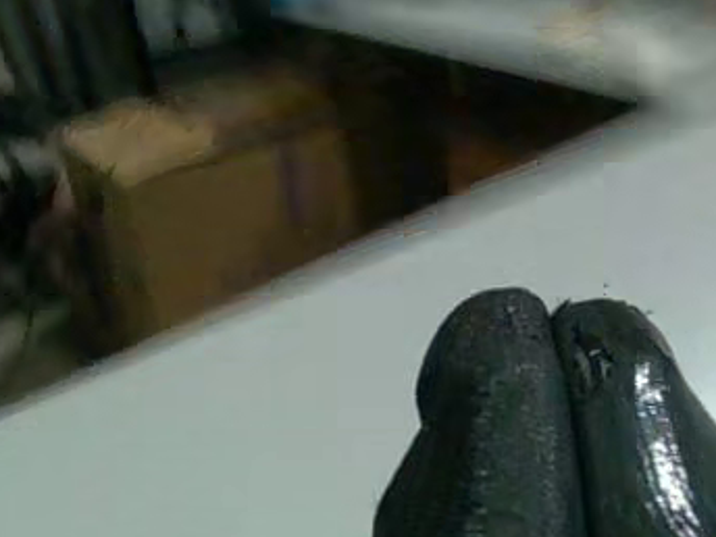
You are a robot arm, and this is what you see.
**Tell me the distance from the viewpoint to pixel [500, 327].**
8.1 centimetres from the camera.

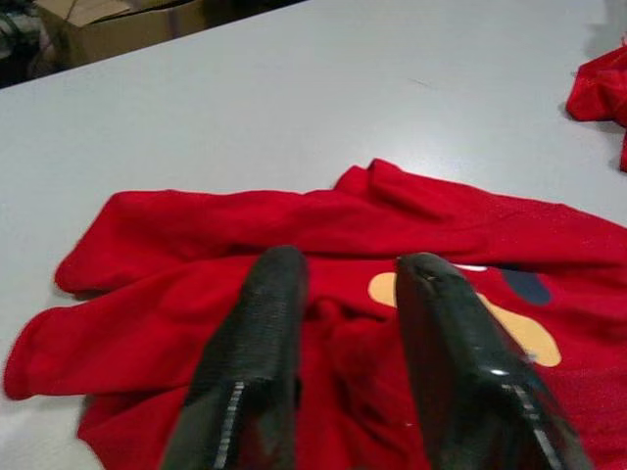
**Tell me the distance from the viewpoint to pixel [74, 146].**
29.6 centimetres from the camera.

